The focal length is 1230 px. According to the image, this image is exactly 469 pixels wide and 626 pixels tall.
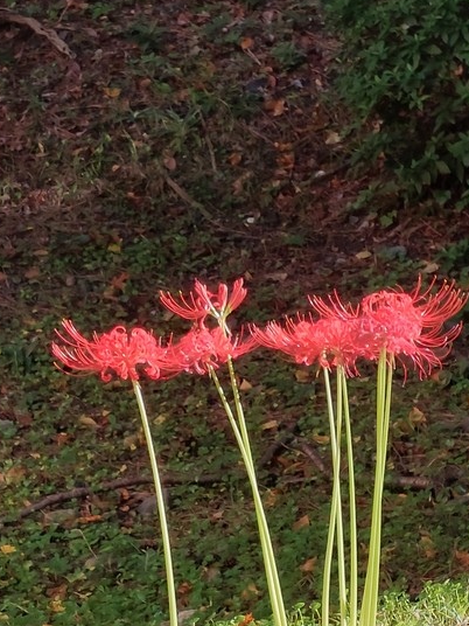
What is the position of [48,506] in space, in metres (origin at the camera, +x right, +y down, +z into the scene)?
(-0.81, 0.84, 5.32)

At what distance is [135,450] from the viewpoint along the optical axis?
5699 mm

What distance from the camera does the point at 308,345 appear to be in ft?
9.32

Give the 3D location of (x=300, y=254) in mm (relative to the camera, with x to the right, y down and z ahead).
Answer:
(370, -331, 6935)

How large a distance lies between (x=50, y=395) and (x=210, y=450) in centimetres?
97

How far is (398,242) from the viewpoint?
6743mm

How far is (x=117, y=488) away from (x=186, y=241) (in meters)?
2.11

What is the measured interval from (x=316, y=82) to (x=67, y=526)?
160 inches

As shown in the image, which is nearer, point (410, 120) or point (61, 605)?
point (61, 605)

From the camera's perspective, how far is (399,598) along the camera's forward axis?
4.00 meters

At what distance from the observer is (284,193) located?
7434 millimetres

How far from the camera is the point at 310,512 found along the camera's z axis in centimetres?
504

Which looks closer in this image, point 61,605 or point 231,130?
point 61,605

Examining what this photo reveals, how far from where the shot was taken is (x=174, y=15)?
29.2ft

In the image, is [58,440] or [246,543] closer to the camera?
[246,543]

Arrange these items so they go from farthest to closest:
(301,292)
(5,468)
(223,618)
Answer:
(301,292), (5,468), (223,618)

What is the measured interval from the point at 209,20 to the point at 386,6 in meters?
2.75

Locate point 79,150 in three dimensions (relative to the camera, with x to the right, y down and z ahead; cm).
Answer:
(-98, -103, 784)

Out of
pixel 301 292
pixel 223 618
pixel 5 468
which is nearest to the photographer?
pixel 223 618

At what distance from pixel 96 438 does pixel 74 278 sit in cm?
141

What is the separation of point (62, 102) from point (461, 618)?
5596mm

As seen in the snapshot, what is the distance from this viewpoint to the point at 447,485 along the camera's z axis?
4.97 meters

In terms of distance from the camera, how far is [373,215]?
700cm
